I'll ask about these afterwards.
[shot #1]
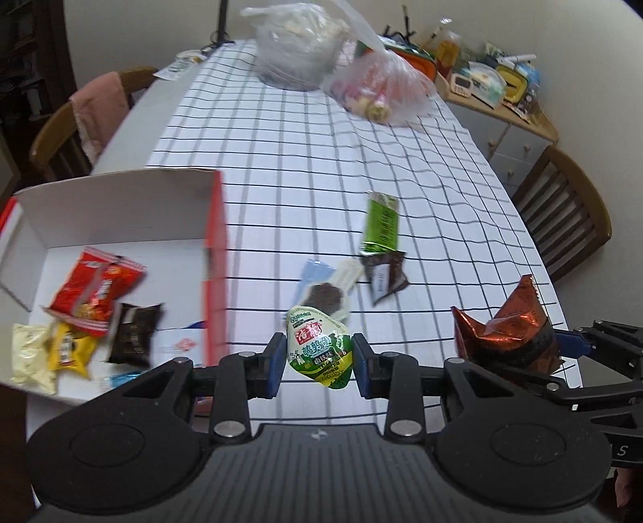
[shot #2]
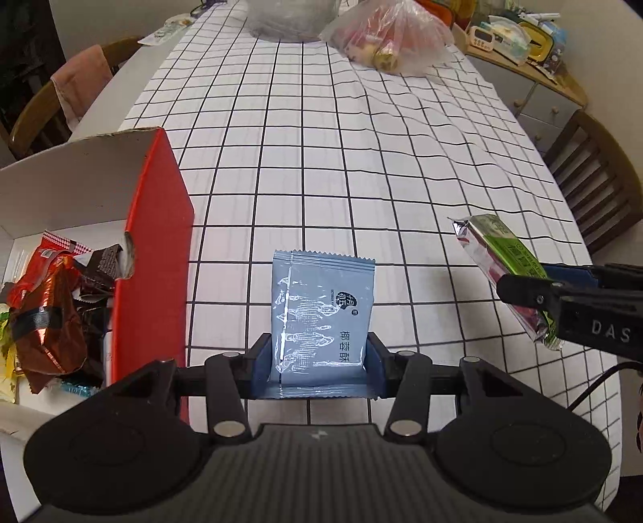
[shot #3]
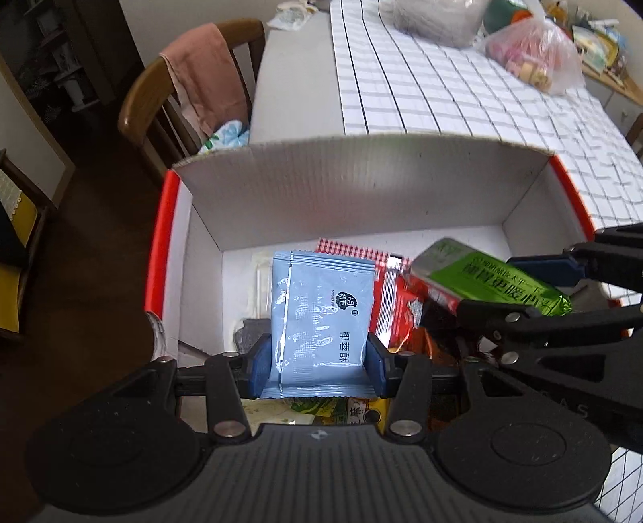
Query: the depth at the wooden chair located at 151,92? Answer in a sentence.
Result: The depth is 409 mm.
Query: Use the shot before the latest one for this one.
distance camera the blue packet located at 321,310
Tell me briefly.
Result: Estimated at 150 mm.
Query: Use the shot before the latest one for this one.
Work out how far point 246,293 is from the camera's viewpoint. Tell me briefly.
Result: Roughly 249 mm from the viewpoint.
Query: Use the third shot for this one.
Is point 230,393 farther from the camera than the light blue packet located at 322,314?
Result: no
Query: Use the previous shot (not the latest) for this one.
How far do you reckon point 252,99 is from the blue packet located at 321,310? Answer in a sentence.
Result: That's roughly 355 mm.
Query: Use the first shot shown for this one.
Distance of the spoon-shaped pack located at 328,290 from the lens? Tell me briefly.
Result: Looks like 314 mm.
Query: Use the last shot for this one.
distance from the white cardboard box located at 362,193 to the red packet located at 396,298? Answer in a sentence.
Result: It's about 79 mm.
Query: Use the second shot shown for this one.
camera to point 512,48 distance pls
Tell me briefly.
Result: Depth: 553 mm.
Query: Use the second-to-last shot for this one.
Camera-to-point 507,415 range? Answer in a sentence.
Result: The camera is 56 mm from point 507,415.
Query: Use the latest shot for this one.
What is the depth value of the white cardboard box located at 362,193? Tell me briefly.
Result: About 212 mm.
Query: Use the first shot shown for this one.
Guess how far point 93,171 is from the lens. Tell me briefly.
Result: 386 mm.
